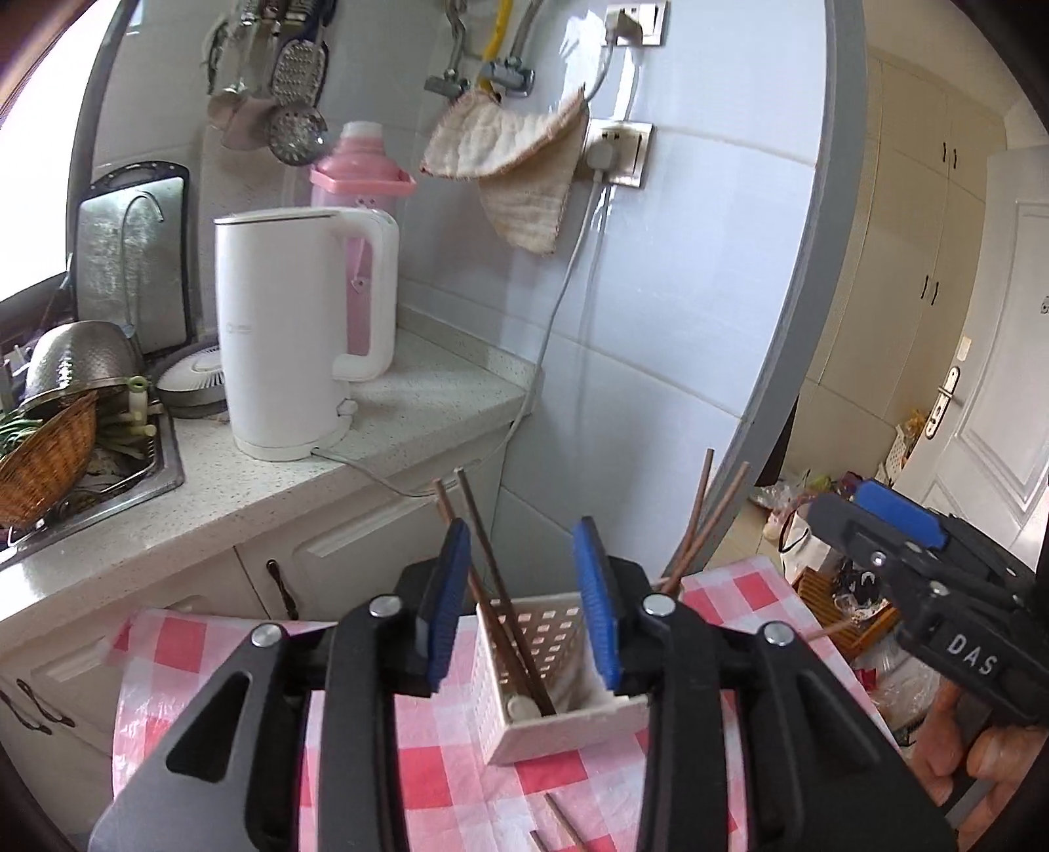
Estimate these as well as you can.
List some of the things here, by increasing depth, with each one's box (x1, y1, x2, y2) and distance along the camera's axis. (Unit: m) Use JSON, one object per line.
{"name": "brown wooden chopstick", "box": [432, 479, 536, 700], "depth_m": 0.218}
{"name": "brown wooden chopstick", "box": [455, 467, 556, 716], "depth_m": 0.229}
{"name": "brown wooden chopstick", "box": [663, 461, 750, 597], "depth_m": 0.258}
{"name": "white plastic basket", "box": [471, 593, 648, 765], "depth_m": 0.259}
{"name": "white electric kettle", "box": [215, 208, 399, 461], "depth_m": 0.289}
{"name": "wall socket", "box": [576, 119, 654, 189], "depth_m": 0.379}
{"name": "pink plastic bottle", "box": [310, 121, 416, 355], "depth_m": 0.415}
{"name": "beige cloth", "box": [420, 90, 589, 255], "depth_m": 0.416}

